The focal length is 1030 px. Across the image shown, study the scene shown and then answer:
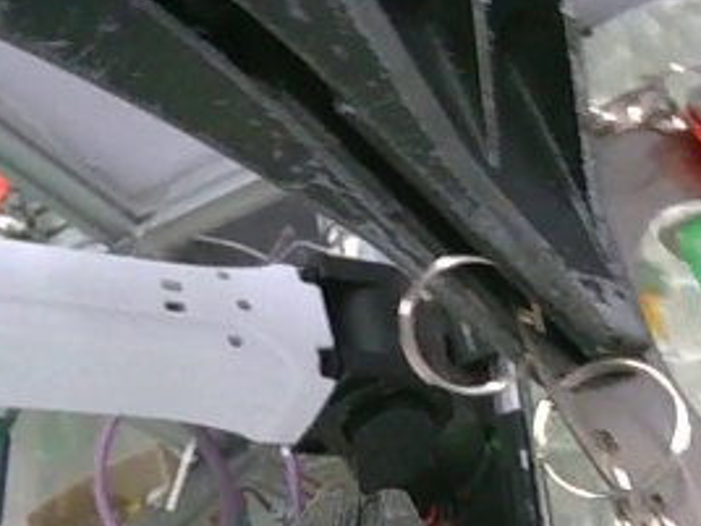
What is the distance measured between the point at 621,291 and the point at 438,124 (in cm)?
4.1

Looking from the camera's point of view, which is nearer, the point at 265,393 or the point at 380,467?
the point at 265,393

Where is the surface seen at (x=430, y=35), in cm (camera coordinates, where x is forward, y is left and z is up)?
(18.5, -1.4, 3.9)

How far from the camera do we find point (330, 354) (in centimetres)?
41.8

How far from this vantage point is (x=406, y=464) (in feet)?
1.501

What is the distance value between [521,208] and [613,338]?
2.5cm

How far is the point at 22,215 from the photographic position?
0.862 m

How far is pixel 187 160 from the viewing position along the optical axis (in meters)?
0.783

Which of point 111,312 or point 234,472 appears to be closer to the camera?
point 111,312

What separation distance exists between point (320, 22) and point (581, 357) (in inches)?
2.58

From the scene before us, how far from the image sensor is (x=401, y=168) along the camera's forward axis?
163 mm

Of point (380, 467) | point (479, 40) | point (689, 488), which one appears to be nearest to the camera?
point (689, 488)

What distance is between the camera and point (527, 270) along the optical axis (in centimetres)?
15.9

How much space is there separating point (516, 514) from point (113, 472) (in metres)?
0.294

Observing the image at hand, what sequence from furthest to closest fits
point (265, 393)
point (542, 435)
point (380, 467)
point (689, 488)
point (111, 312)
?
point (542, 435) → point (380, 467) → point (265, 393) → point (111, 312) → point (689, 488)

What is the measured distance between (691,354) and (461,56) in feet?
1.216

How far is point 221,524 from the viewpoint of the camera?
60.2 centimetres

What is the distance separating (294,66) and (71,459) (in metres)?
0.602

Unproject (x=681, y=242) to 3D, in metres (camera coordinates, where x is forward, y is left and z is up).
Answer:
(0.216, -0.070, 0.004)

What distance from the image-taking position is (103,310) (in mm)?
382

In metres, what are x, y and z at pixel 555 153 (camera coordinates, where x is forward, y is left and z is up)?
(0.186, -0.037, 0.019)

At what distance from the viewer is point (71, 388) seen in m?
0.392
